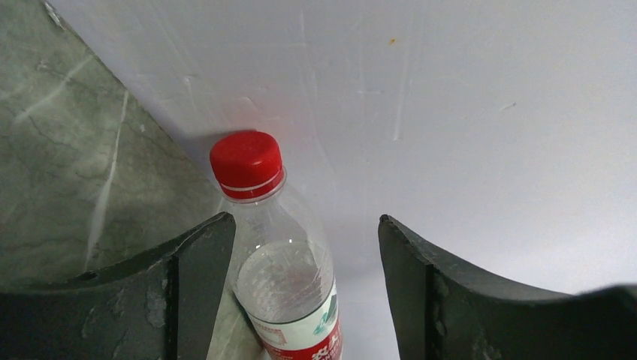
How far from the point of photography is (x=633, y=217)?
27.7cm

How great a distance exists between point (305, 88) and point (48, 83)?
0.271 ft

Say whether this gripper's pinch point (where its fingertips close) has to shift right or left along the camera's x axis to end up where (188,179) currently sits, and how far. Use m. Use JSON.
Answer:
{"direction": "left", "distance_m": 0.055}

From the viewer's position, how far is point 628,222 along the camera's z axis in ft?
0.940

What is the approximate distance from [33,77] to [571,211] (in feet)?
1.104

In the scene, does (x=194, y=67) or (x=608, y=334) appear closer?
(x=608, y=334)

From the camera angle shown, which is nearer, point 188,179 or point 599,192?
point 188,179

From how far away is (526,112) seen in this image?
0.498 ft

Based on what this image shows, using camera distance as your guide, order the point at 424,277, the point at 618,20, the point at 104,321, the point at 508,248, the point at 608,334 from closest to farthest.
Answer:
the point at 608,334 → the point at 104,321 → the point at 424,277 → the point at 618,20 → the point at 508,248

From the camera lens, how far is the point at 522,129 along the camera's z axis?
162mm

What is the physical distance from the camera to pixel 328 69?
12.4 centimetres

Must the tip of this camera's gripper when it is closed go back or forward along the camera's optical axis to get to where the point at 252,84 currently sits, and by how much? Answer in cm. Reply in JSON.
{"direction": "back", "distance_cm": 2.0}

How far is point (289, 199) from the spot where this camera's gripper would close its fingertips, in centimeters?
2.2

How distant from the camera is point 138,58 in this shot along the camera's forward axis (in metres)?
0.112

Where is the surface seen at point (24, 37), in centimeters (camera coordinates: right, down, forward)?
(-7.2, -3.6, 7.9)

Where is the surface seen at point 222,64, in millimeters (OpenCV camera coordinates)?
(-35, -44, 120)

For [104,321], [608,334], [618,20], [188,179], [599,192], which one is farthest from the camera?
[599,192]

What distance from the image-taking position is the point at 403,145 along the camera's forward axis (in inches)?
6.73

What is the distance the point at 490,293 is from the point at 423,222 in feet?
0.722

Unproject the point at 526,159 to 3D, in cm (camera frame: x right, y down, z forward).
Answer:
(12.2, -1.3, 18.8)

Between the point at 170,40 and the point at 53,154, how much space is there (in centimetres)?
5.2

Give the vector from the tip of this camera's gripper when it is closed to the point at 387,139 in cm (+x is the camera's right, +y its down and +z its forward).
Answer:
(4.2, -3.9, 1.7)

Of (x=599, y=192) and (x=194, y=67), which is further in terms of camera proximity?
(x=599, y=192)

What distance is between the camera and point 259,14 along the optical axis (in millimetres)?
104

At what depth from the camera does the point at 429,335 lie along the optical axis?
0.269 ft

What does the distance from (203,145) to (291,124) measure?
44 millimetres

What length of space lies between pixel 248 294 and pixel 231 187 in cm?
6.7
